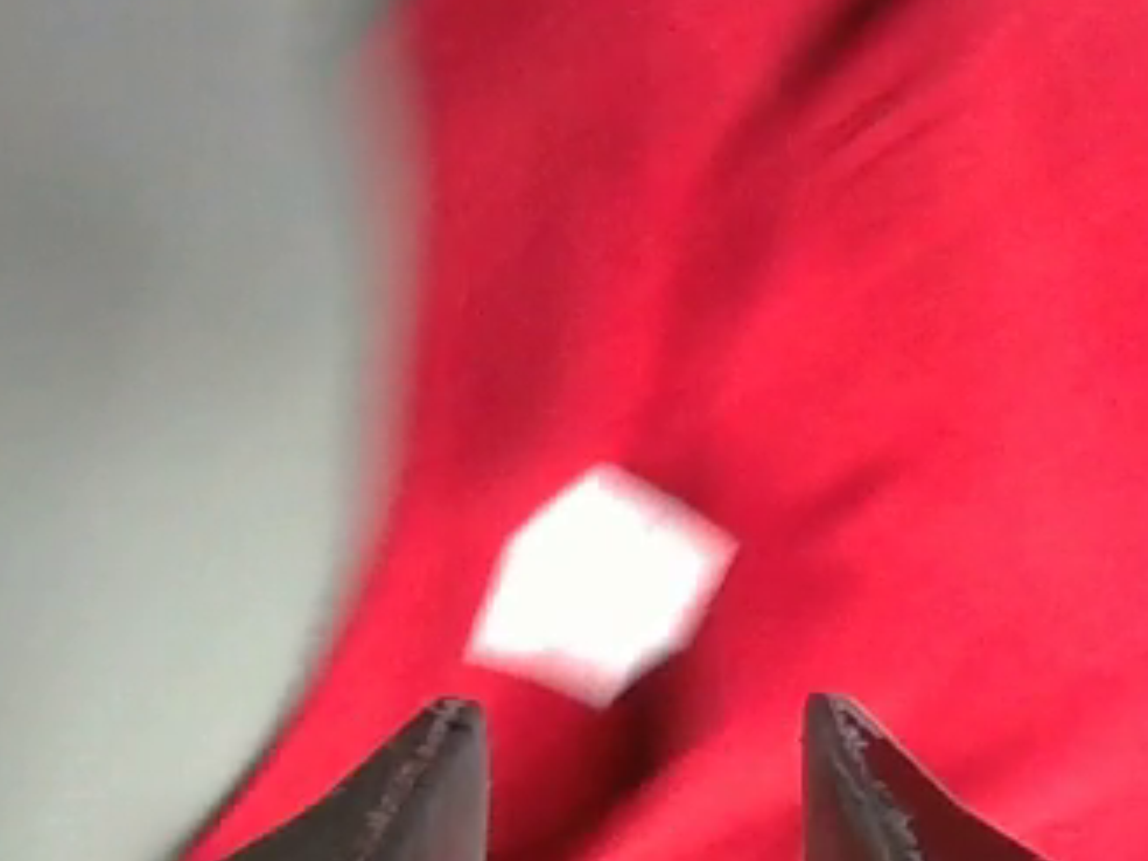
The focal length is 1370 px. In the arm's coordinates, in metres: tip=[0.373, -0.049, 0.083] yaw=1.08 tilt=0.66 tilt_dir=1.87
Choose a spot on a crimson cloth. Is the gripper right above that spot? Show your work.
Crimson cloth: pixel (1139, 446)
Where the gripper would land: (431, 525)
Offset right in the picture ≈ 0.138 m
Offset up in the picture ≈ -0.010 m (measured parallel to the ground, though from here the point appears above the landing spot)
Picture right, in the arm's axes = (cos(yaw), sin(yaw)) = (cos(1.08), sin(1.08)) = (0.471, 0.882)
Picture up, in the arm's axes = (-sin(yaw), cos(yaw)) = (-0.882, 0.471)
Move = offset right × picture right + offset up × picture up = 0.138 × (0.471, 0.882) + (-0.010) × (-0.882, 0.471) = (0.074, 0.117) m
Goal = tip + move = (0.373, -0.049) + (0.074, 0.117) = (0.447, 0.068) m
Length of the move = √(0.074² + 0.117²) = 0.138 m
Lined up (within 0.02 m)? 0.138 ≥ 0.02, so no
